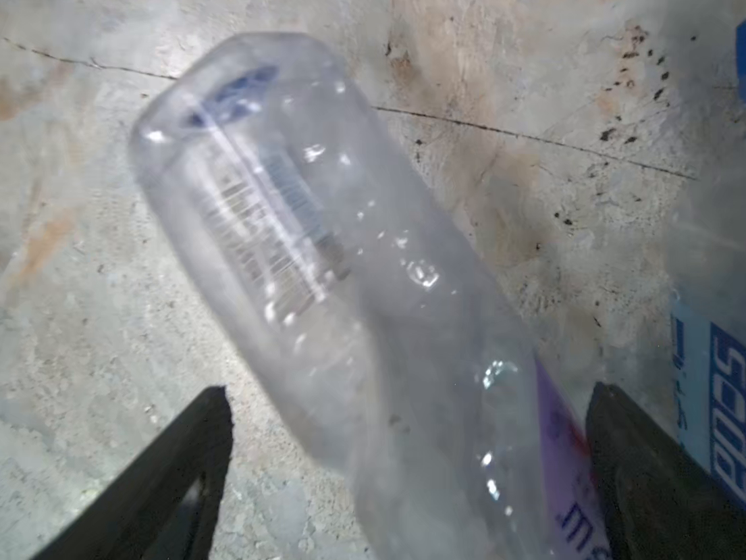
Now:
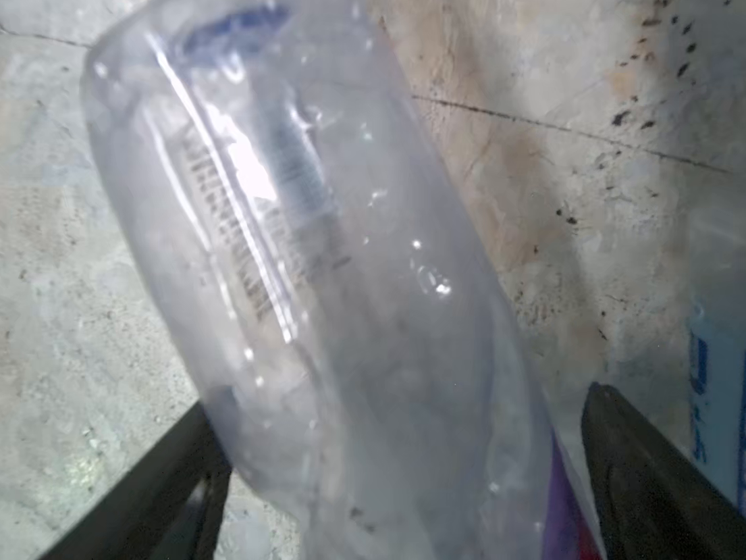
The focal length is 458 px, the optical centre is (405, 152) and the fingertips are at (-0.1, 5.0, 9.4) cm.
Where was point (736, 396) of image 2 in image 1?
[706, 362]
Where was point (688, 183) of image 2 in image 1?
[667, 189]
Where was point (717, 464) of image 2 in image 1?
[695, 427]
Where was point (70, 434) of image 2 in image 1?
[134, 410]
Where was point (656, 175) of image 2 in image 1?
[639, 182]
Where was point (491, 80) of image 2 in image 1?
[498, 103]
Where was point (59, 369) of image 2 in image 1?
[127, 352]
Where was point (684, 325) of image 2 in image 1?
[667, 313]
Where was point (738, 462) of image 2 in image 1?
[709, 420]
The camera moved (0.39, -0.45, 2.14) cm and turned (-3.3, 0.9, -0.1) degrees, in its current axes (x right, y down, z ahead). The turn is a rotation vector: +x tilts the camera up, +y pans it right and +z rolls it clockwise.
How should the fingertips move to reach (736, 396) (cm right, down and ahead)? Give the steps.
In image 1: (706, 362)
Lens distortion: small
Without the rotation = (706, 362) rotated by (3.3, -0.9, 0.1) degrees = (688, 329)
Disparity in y = 329 − 396 = -67 px
Pixels from centre = 329 − 152 = 177 px
Depth = (focal length × move down − pixels from centre × move ahead) ÷ disparity = (458 × (-0.45) − 177 × 2.14) ÷ (-67) = (-206.1 − 378.78) ÷ (-67) = -584.88 ÷ (-67) = 8.7 cm
Right of the camera ≈ 6.3 cm
Down from the camera ≈ 4.4 cm
From the fingertips = (right, down, depth) − fingertips = (6.3, 4.4, 8.7) − (-0.1, 5.0, 9.4) = (6.4, -0.6, -0.7) cm
If I closed now, would that point be between the fingertips? no
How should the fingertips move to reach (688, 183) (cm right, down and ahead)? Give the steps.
In image 1: (667, 189)
Lens distortion: small
Without the rotation = (667, 189) rotated by (3.3, -0.9, 0.1) degrees = (657, 163)
Disparity in x = 657 − 688 = -31 px
Pixels from centre = 657 − 405 = 252 px
Depth = (focal length × move right − pixels from centre × move ahead) ÷ disparity = (458 × 0.39 − 252 × 2.14) ÷ (-31) = (178.62 − 539.28) ÷ (-31) = -360.66 ÷ (-31) = 11.6 cm
Right of the camera = (x − centre x) × depth ÷ focal length = (688 − 405) × 11.6 ÷ 458 = 7.2 cm
Down from the camera = (y − centre y) × depth ÷ focal length = (183 − 152) × 11.6 ÷ 458 = 0.8 cm
From the fingertips = (right, down, depth) − fingertips = (7.2, 0.8, 11.6) − (-0.1, 5.0, 9.4) = (7.3, -4.2, 2.2) cm
If I closed now, would that point be between the fingertips? no
